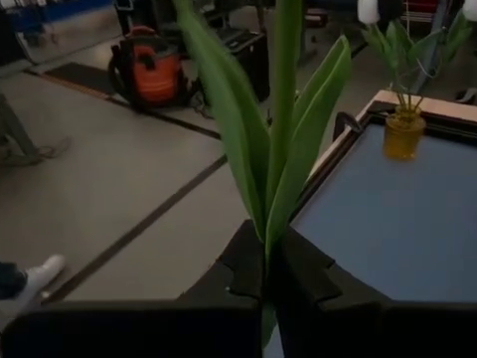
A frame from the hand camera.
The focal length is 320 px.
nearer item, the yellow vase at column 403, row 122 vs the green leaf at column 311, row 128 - the green leaf
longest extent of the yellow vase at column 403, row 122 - 10 cm
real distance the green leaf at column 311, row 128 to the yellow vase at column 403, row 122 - 61 cm
